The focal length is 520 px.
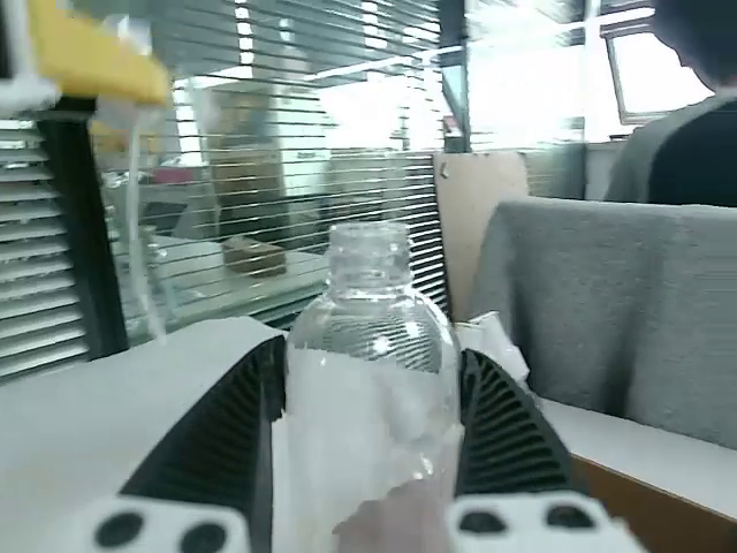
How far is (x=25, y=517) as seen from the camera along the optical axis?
1.330 ft

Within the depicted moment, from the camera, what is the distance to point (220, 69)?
0.824 m

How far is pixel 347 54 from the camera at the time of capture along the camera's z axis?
1.029 meters

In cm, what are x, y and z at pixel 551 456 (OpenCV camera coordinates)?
(3.0, 3.1, 9.1)

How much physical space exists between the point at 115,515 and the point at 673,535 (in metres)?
0.348

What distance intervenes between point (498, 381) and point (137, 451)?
47.3 centimetres

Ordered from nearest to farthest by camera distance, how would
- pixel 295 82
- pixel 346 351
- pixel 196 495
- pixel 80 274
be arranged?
pixel 196 495 < pixel 346 351 < pixel 80 274 < pixel 295 82

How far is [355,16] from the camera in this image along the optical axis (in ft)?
3.405

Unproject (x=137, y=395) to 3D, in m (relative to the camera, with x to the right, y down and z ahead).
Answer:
(-0.275, 0.136, 0.597)

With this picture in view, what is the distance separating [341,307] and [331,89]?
37.67 inches

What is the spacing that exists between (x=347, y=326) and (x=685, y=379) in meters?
0.480

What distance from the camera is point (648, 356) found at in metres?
0.507

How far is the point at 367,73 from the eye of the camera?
1.077m

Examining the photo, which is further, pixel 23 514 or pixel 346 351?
pixel 23 514

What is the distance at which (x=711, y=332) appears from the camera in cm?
46.7

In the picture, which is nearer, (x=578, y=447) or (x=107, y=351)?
(x=578, y=447)

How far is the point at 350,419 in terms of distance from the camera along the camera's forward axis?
122 mm
